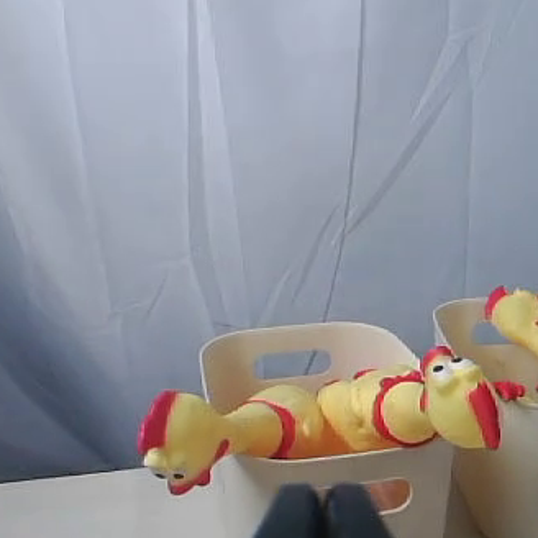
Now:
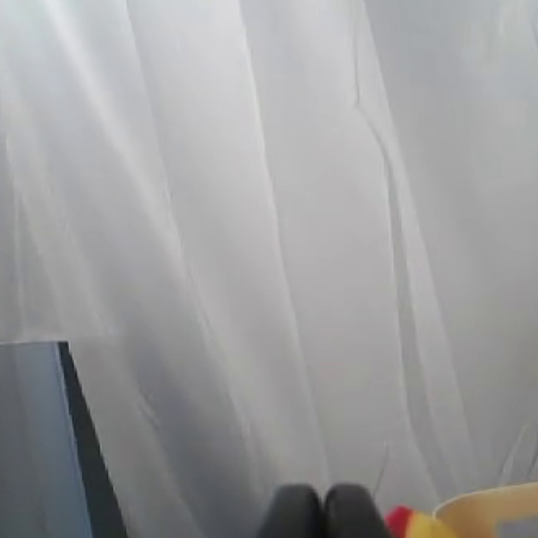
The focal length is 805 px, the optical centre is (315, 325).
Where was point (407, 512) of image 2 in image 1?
[173, 395]
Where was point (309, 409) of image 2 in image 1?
[91, 228]
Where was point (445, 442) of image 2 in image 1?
[220, 271]
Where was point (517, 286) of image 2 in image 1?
[303, 134]
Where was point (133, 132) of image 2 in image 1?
out of view
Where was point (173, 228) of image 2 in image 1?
out of view
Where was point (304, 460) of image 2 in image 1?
[83, 275]
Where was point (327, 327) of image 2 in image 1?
[114, 149]
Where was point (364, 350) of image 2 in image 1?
[151, 177]
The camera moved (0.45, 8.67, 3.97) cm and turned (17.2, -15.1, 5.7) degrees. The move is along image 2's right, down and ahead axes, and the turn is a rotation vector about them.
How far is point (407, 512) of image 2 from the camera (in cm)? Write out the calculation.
In image 1: (173, 395)
Lens distortion: small
With the camera's turn undone = (173, 395) rotated by (-17.2, 15.1, -5.7) degrees = (406, 656)
Parallax in y = 656 - 512 = 144 px
Pixels from centre = 656 - 325 = 331 px
Depth = (focal length * move down - pixels from centre * move ahead) / parallax = (805 * 8.67 - 331 * 3.97) / 144 = (6979.35 - 1314.07) / 144 = 5665.28 / 144 = 39.3 cm
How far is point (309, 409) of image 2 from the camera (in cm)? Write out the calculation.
In image 1: (91, 228)
Lens distortion: small
With the camera's turn undone = (91, 228) rotated by (-17.2, 15.1, -5.7) degrees = (312, 484)
Parallax in y = 484 - 409 = 75 px
Pixels from centre = 484 - 325 = 159 px
Depth = (focal length * move down - pixels from centre * move ahead) / parallax = (805 * 8.67 - 159 * 3.97) / 75 = (6979.35 - 631.23) / 75 = 6348.12 / 75 = 84.6 cm
